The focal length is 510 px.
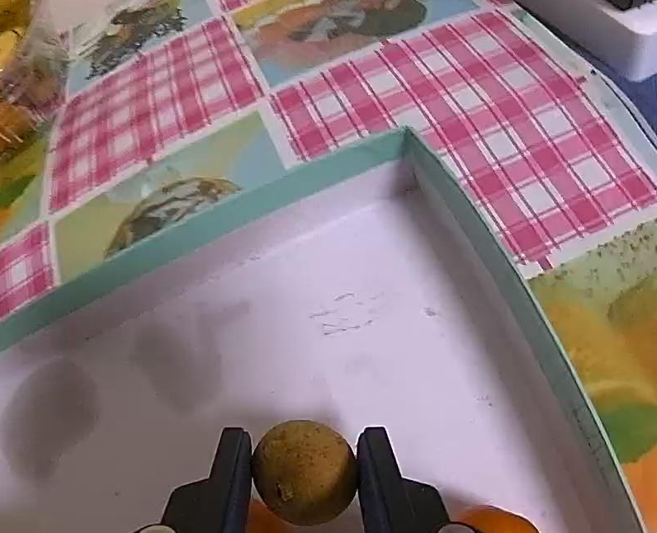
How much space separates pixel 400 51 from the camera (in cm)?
21.8

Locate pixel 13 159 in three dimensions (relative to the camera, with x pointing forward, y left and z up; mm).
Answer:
(281, 204, 75)

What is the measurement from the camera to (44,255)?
0.712 feet

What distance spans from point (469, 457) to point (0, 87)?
31.7 centimetres

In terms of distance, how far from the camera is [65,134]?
10.65 inches

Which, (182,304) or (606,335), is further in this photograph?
(182,304)

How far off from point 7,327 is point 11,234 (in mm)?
82

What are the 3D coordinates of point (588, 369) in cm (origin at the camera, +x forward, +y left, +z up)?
(14.1, -8.2, -3.0)

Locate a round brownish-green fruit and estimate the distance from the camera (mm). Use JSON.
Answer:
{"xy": [304, 472], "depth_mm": 105}

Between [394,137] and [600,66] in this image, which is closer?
[394,137]

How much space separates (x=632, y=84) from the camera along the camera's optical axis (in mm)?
189

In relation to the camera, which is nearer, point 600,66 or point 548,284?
point 548,284

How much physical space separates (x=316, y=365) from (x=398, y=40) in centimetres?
15.7

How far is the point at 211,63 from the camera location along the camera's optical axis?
25.8 cm

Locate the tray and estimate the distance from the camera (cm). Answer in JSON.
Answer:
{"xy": [342, 272], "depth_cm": 17.6}

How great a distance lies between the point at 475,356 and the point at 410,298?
0.096 ft

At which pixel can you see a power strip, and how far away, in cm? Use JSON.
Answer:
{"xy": [603, 30], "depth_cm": 19.0}

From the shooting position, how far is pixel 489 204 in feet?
0.580

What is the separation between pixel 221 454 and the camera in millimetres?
103

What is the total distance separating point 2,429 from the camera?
179 millimetres
